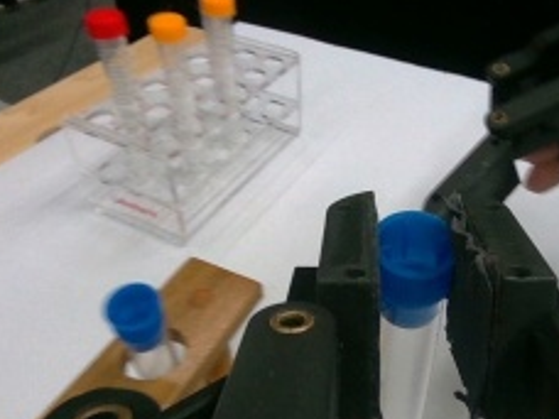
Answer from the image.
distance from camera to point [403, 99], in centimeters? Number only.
49.8

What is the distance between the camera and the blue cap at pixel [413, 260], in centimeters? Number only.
8.6

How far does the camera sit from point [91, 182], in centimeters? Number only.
41.7

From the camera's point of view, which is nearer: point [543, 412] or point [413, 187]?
point [543, 412]

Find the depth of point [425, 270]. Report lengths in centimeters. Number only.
8.4

